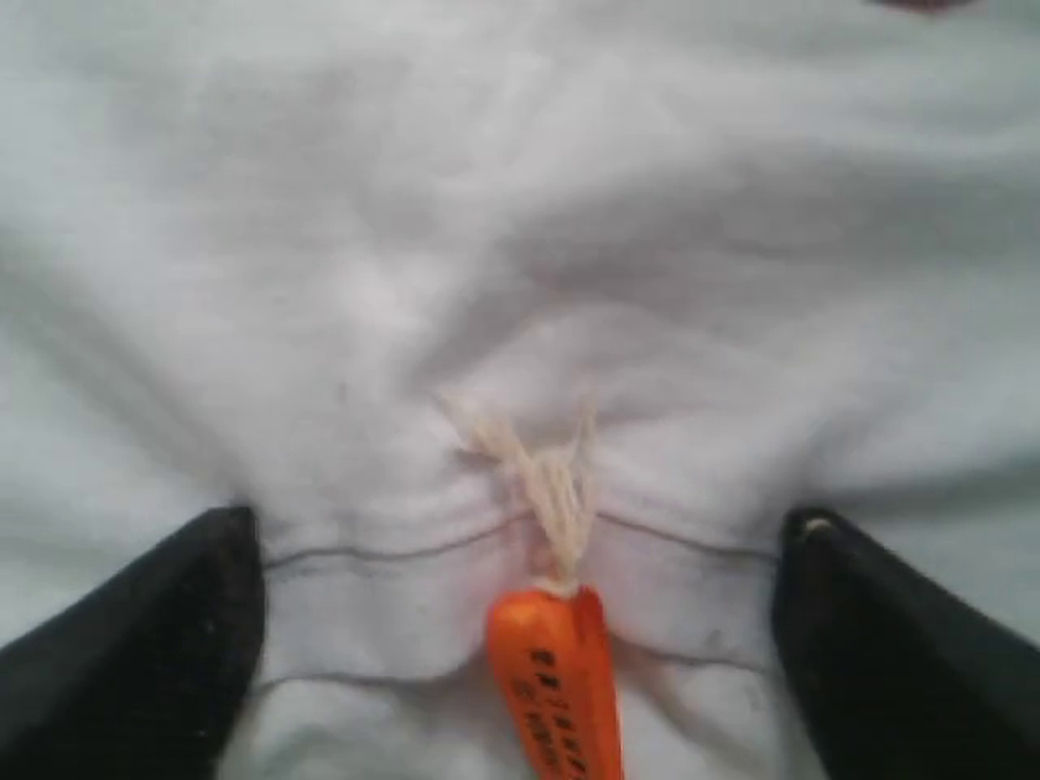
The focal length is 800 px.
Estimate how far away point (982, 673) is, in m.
0.075
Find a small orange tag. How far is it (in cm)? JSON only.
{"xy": [546, 641], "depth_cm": 10.1}
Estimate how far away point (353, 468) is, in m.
0.117
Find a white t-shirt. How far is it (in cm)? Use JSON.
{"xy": [745, 220], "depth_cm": 10.9}
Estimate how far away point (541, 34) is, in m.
0.101
